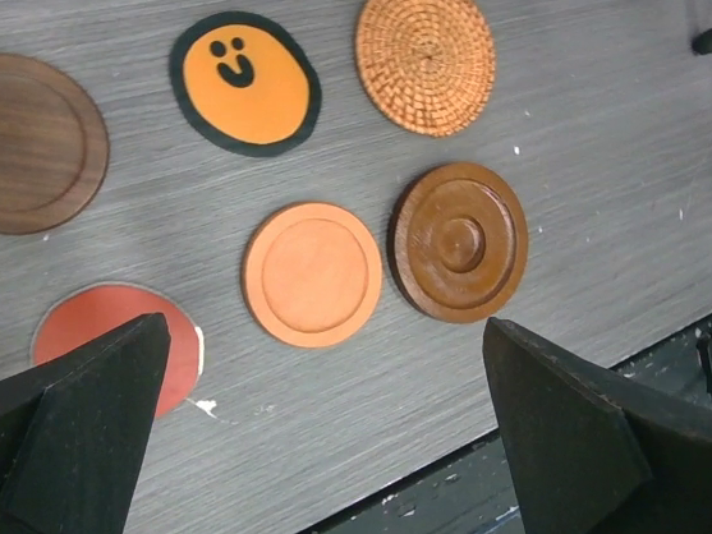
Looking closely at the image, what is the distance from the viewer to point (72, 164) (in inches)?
10.91

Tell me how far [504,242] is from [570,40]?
0.171 m

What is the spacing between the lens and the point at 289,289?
33.1cm

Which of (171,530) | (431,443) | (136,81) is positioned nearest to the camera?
(136,81)

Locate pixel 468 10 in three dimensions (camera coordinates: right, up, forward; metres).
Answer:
(0.077, 0.177, 0.378)

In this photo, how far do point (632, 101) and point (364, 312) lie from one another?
293 mm

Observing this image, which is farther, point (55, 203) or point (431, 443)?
point (431, 443)

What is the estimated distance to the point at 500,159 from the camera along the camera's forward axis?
401 millimetres

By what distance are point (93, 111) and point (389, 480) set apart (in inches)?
11.45

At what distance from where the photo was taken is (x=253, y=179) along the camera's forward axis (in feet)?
1.064

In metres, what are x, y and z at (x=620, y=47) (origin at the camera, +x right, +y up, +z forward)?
(0.214, 0.178, 0.448)

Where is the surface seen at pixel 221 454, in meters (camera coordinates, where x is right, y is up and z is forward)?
(-0.079, -0.110, 0.324)

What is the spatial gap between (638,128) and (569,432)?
1.435 feet

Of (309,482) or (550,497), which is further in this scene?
(309,482)

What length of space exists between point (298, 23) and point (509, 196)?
0.604ft

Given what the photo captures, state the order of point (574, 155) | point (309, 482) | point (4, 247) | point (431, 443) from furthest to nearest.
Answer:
point (574, 155), point (431, 443), point (309, 482), point (4, 247)

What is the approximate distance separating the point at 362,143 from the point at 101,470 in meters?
0.281

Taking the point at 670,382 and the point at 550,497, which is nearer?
the point at 550,497

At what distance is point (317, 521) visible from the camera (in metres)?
0.353

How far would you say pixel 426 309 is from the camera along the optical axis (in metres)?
0.369

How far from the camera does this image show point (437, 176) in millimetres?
366

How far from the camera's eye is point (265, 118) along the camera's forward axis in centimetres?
32.3

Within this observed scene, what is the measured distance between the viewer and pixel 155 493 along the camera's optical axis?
30.9 cm
